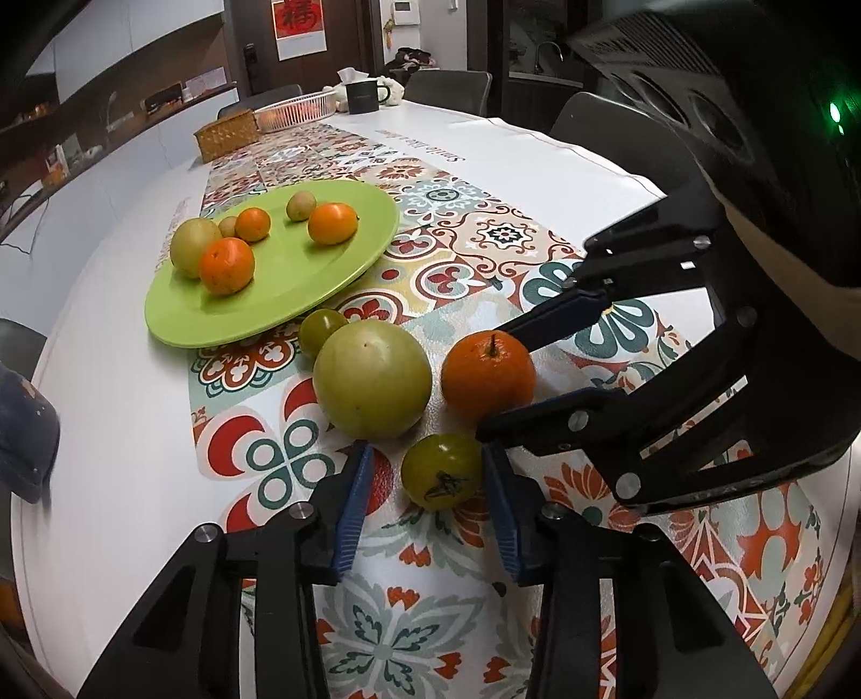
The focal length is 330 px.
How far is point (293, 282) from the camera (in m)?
0.204
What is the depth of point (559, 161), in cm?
37.2
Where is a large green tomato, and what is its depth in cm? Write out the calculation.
Position in the image: (373, 379)
Endpoints: (363, 320), (382, 439)
Apparent size = √((382 - 363)² + (439 - 320)²) = 121 px
True size ≈ 4.6 cm
Depth = focal length × true size / apparent size = 330 × 4.6 / 121 = 12.5 cm
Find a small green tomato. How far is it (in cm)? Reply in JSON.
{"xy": [442, 471], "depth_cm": 10.7}
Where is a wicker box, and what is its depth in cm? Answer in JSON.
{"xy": [226, 135], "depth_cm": 54.6}
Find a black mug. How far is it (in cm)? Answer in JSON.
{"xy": [364, 95], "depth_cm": 63.0}
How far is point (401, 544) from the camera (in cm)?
11.3
